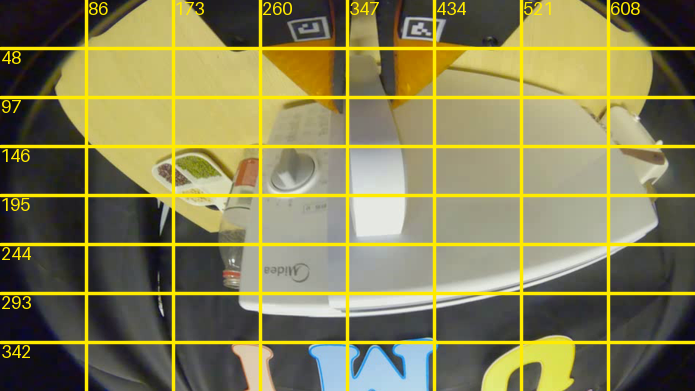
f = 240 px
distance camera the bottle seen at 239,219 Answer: 26.5 cm.
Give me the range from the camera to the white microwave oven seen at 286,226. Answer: 16.8 cm.
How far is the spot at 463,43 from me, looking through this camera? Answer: 6.4 cm.
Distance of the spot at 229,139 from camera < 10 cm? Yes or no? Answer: No.
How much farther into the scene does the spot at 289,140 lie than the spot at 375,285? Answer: 12.3 cm.
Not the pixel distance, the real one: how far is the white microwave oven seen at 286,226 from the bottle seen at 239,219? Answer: 13.0 cm.
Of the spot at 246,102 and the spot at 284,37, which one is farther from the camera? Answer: The spot at 246,102.
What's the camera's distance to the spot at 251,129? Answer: 30.8 cm.
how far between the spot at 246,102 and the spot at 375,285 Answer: 28.7 cm.
